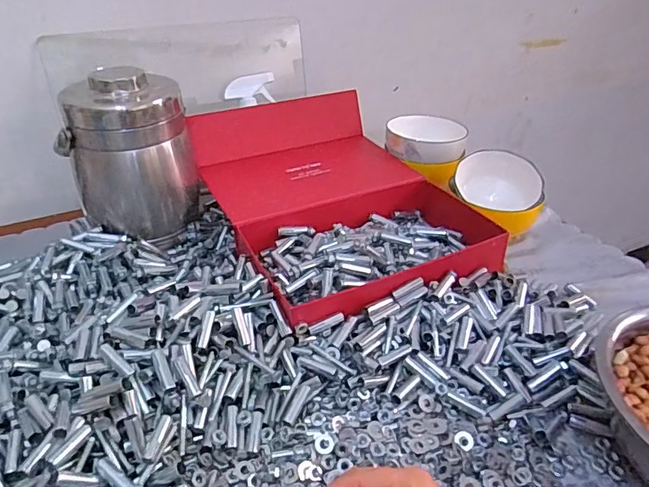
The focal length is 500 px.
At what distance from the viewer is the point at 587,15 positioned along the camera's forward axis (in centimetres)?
117.2

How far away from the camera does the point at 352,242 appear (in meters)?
0.596

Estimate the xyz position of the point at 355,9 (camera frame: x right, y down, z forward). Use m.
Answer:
(0.057, -0.431, 0.911)

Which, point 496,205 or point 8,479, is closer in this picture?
point 8,479

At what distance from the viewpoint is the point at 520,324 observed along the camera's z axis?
0.546 m

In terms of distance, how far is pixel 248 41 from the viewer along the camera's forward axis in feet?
2.666

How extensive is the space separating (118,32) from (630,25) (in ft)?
4.369

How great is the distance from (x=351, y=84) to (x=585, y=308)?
1.939ft

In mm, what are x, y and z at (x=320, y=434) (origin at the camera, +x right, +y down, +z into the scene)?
(-3, 172, 446)

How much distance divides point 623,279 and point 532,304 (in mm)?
173

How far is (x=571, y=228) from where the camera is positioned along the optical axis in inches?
30.22

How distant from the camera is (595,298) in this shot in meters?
0.617

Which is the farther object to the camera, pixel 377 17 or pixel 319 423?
pixel 377 17

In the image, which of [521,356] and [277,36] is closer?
[521,356]

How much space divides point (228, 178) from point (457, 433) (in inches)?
18.10

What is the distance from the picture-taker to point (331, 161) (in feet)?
2.509

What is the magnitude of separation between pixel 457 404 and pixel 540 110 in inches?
39.64

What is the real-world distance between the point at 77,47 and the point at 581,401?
788 mm

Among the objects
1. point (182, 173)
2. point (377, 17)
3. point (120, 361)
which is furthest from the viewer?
point (377, 17)

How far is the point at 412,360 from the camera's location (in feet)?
1.658

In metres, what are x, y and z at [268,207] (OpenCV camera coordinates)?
(-0.075, -0.048, 0.665)

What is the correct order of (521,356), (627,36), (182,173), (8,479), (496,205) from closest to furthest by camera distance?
(8,479), (521,356), (182,173), (496,205), (627,36)

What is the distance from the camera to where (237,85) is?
0.799 metres
